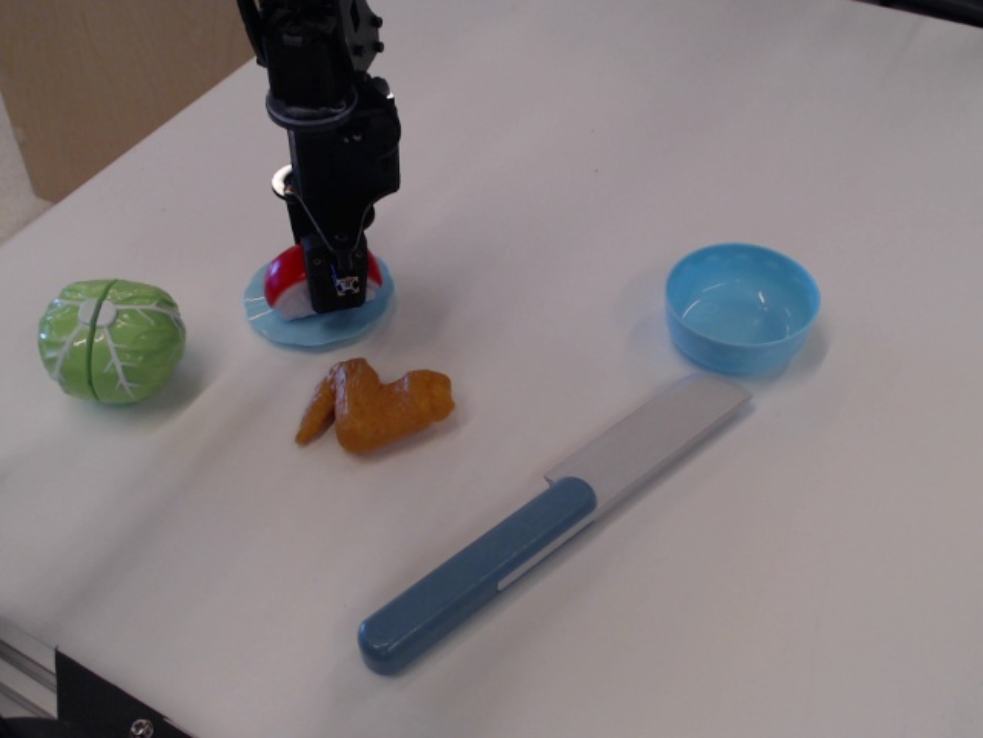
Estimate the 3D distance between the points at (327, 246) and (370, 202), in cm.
3.4
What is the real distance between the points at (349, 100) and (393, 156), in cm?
3.3
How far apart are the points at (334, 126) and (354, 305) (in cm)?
10.4
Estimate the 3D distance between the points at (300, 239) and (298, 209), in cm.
1.9
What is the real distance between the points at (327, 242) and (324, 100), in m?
0.061
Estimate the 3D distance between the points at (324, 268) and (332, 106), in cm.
7.8
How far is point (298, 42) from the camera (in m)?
0.378
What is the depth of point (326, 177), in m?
0.426
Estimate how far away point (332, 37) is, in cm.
38.0
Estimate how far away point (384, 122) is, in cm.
41.4
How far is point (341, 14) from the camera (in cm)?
36.5
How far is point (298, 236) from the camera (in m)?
0.487
